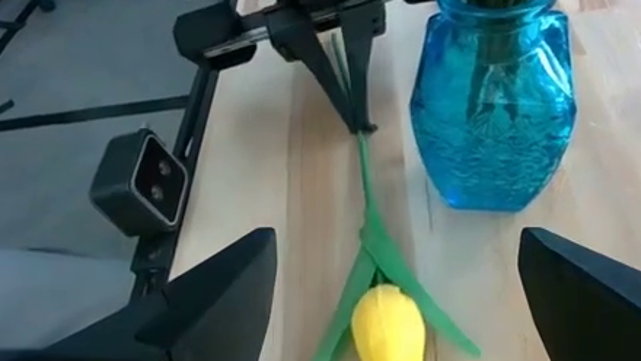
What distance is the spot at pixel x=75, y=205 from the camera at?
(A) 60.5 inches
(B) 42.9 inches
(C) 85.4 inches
(A) 60.5 inches
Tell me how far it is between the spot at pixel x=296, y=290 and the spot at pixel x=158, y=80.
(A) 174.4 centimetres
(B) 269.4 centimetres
(A) 174.4 centimetres
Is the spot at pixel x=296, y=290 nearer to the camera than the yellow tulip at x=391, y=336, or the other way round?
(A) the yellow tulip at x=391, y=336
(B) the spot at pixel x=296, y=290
(A) the yellow tulip at x=391, y=336
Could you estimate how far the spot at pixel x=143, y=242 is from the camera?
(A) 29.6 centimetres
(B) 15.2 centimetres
(A) 29.6 centimetres
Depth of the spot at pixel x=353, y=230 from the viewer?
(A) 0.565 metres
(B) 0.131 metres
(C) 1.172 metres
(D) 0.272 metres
(D) 0.272 metres
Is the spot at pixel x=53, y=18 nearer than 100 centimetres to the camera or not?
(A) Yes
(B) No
(B) No
